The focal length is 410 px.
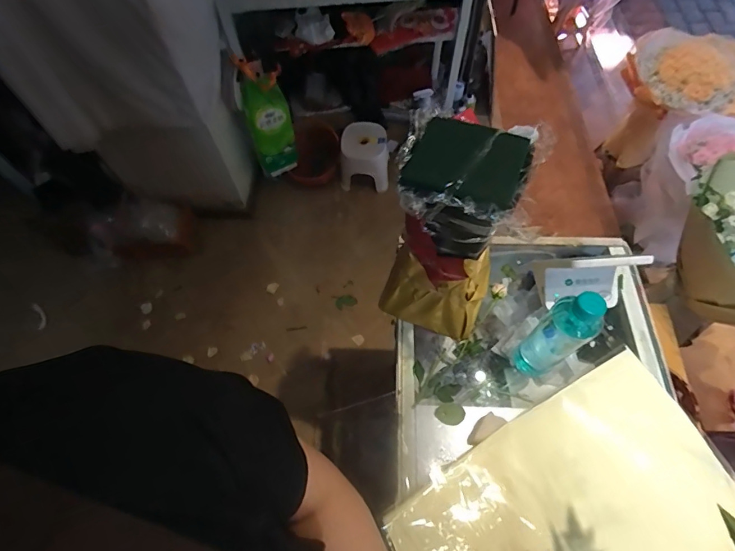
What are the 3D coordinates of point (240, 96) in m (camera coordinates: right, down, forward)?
(-0.457, -0.645, 1.478)

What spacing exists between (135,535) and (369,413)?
1.419 feet

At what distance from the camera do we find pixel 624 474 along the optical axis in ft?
1.792

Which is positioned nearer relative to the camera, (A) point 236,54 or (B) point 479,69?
(A) point 236,54

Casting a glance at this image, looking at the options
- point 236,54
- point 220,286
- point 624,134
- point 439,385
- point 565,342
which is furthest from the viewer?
point 624,134

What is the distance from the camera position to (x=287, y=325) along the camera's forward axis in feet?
5.174

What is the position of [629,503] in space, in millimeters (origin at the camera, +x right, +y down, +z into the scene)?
(336, 292, 526)

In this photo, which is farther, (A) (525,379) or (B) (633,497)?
(A) (525,379)

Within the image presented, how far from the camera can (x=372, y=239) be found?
1684 mm

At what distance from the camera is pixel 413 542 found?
0.500 metres

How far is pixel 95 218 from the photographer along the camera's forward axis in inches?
71.26

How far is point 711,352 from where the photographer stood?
1661 millimetres

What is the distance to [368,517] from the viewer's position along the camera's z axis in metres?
0.385

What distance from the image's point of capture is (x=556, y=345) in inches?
20.54

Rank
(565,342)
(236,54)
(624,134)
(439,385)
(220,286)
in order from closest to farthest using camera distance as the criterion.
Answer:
(565,342) → (439,385) → (236,54) → (220,286) → (624,134)

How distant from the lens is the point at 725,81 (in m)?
1.671

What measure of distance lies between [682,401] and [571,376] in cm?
62.5

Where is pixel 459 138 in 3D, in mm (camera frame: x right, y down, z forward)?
(101, -151, 451)

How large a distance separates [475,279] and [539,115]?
1.877 metres

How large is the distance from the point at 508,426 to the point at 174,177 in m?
1.511

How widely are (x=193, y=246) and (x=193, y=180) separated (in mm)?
293

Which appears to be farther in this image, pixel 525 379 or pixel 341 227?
pixel 341 227

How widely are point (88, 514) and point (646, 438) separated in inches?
26.51
